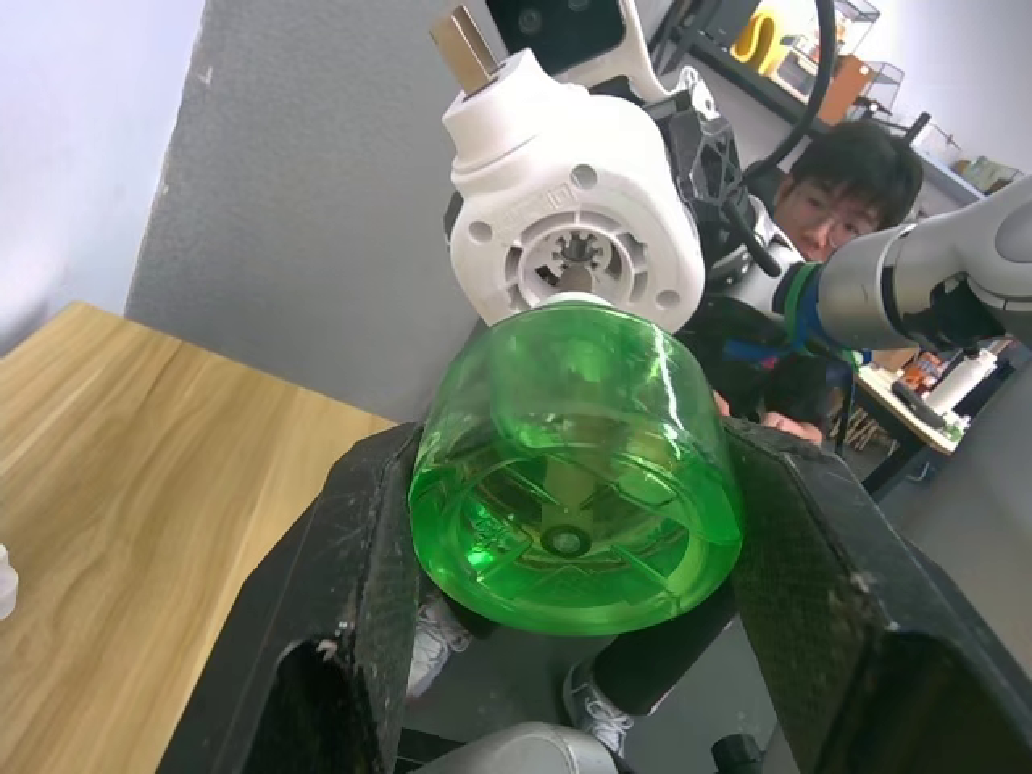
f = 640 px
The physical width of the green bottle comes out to 4.3 cm.
